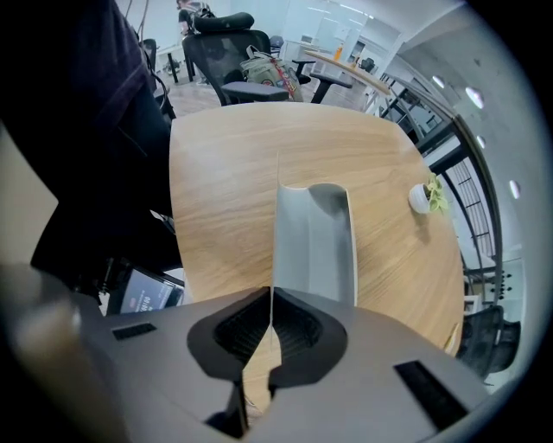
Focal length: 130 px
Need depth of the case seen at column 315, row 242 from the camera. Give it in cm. Looks like 14.6 centimetres.
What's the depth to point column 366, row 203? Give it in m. Looks like 0.182 metres.
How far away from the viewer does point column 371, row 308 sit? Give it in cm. The camera is 13.7 centimetres from point column 371, row 308.
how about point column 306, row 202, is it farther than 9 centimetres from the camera Yes.
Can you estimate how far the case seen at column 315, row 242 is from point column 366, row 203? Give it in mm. I get 119 millimetres.
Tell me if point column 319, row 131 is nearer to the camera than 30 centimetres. Yes.
